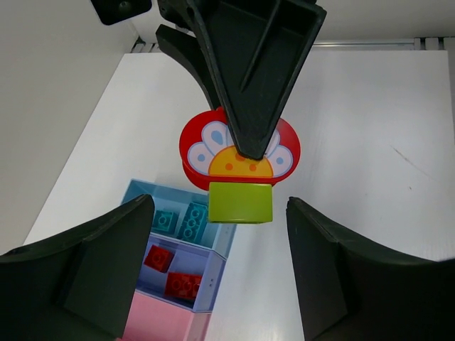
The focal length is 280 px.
Q: What would you say the width of the yellow-green brick is?
A: 2.0 centimeters.
Q: ok so the yellow-green brick and the darker blue bin, which one is further away from the camera in this shot
A: The darker blue bin.
Q: The yellow-green brick at [241, 202] and the darker blue bin at [214, 273]: distance?
A: 26.4 centimeters.
